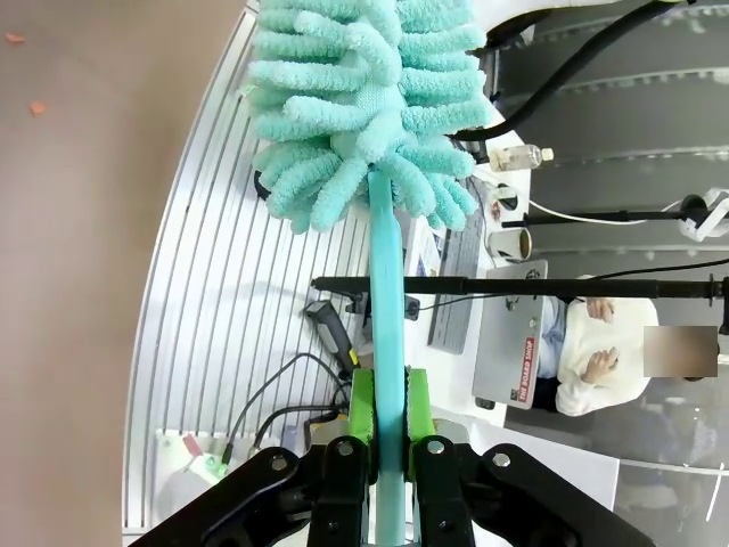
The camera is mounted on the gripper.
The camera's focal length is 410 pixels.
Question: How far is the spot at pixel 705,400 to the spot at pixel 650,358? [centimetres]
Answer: 109.1 cm.

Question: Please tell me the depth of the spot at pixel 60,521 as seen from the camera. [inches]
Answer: 13.0 in.

